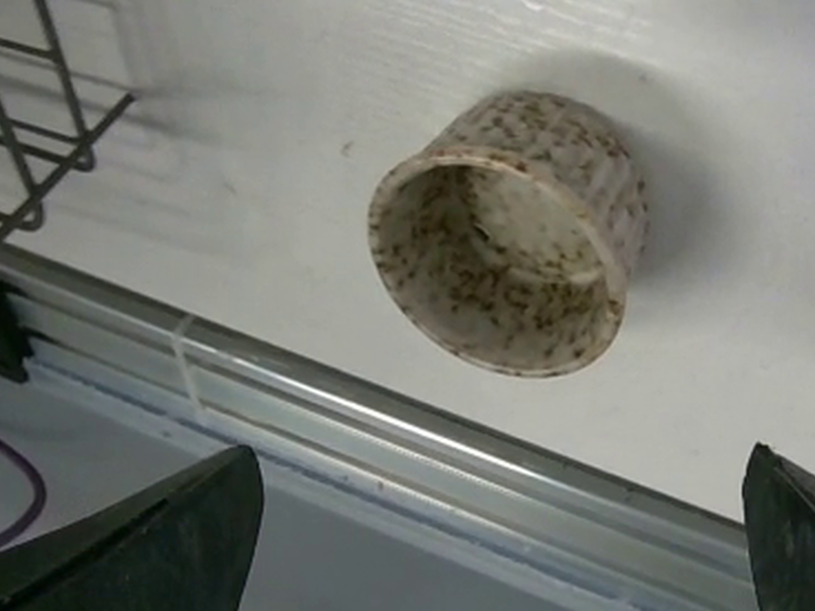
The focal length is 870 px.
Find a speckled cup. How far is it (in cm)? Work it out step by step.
Pixel: (508, 229)
Edge pixels: (469, 360), (544, 94)
Apparent size = sqrt((544 - 469)^2 + (360 - 94)^2) = 276 px
Physical size: about 7.7 cm
Distance from the camera = focal length * physical size / apparent size = 870 * 7.7 / 276 = 24.3 cm
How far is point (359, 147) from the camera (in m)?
0.269
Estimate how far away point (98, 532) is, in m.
0.103
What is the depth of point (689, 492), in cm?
32.0
